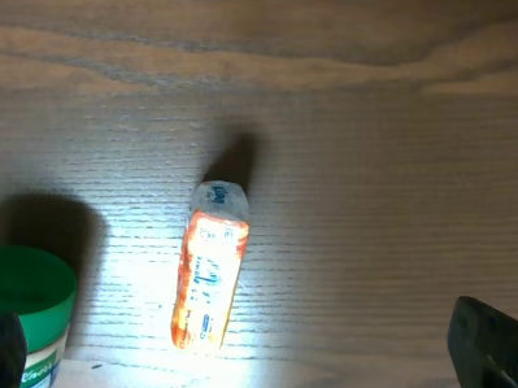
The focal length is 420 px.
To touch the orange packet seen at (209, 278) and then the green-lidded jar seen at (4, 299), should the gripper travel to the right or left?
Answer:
left
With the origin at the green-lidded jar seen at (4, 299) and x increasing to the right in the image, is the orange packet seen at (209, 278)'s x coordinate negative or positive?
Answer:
positive
